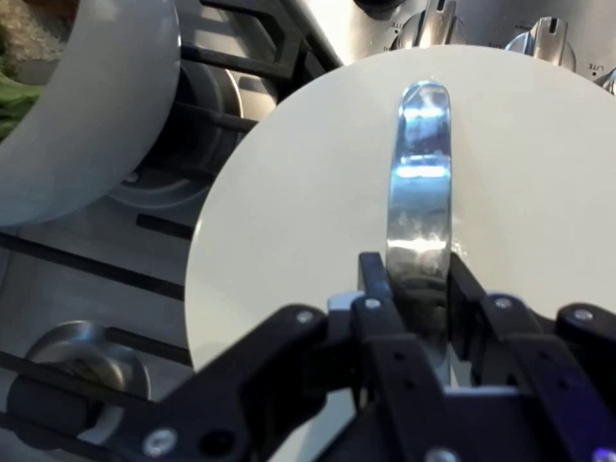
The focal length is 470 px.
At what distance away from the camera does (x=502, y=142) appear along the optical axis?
0.180 m

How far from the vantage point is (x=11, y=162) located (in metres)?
0.184

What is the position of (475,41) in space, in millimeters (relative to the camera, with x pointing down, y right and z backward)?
(-121, 106, -297)

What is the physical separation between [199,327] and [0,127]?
0.184 metres

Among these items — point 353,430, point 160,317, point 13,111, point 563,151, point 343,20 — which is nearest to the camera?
point 353,430

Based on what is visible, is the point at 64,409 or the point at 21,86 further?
the point at 64,409

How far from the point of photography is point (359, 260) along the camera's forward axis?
0.160 m

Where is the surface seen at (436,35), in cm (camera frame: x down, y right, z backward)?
(-11.0, 7.3, -26.4)

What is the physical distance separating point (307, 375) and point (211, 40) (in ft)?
0.921

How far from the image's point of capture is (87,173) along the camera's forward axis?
228 millimetres

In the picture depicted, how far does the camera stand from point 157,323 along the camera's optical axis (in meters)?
0.349

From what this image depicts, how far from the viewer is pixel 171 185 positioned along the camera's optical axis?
1.131 ft

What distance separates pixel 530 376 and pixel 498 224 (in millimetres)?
97

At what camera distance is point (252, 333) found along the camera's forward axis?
114 millimetres

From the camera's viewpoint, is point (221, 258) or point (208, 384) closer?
point (208, 384)

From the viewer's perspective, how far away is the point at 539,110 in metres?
0.178

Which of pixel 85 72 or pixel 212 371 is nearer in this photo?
pixel 212 371

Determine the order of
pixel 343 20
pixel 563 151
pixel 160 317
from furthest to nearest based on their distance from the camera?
1. pixel 160 317
2. pixel 343 20
3. pixel 563 151

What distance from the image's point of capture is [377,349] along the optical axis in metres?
0.099

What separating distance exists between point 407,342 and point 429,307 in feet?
0.178

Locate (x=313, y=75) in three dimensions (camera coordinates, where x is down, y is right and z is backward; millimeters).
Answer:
(-95, 3, -289)

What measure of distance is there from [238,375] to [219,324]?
9.7 centimetres

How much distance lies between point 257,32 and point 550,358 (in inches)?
11.59
